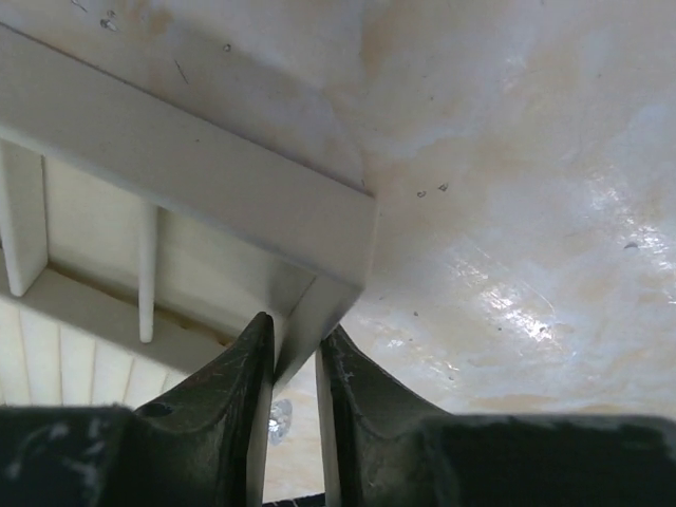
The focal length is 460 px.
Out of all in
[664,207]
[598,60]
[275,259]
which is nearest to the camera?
[598,60]

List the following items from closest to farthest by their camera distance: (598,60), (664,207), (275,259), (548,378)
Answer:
1. (598,60)
2. (664,207)
3. (275,259)
4. (548,378)

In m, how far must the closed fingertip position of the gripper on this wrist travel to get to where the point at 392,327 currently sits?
0.033

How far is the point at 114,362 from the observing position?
0.175m

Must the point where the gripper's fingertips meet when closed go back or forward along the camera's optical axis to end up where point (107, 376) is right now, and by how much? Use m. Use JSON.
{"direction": "forward", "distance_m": 0.039}

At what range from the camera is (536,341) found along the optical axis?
14.8 centimetres

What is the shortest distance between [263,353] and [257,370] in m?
0.013

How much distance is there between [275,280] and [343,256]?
0.043 metres

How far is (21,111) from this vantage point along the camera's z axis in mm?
87

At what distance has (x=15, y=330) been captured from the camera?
175 mm

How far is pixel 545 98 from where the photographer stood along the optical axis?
0.094 m

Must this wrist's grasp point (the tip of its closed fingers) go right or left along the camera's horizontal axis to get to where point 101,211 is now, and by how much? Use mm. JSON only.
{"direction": "left", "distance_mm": 55}

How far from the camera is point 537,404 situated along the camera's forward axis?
17.4 cm

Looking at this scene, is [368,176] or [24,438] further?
[368,176]

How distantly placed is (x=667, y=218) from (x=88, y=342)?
18.7 cm

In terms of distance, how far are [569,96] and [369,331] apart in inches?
3.72

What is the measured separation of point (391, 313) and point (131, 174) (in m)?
0.091

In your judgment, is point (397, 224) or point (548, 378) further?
point (548, 378)

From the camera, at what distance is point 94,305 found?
0.149m

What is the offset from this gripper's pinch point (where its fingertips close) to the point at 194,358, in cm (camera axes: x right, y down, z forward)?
(-3.5, 1.5, 0.5)

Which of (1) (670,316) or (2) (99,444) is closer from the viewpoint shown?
(2) (99,444)

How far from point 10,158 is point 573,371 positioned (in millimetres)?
180

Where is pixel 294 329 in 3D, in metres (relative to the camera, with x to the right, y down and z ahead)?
(-0.013, 0.022, 0.134)

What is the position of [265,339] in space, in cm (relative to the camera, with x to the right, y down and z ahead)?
(-1.9, 2.2, 11.6)

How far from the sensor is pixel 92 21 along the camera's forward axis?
9.4 cm

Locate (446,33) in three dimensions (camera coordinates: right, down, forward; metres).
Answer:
(0.020, -0.042, 0.087)

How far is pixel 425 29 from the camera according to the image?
8.7cm
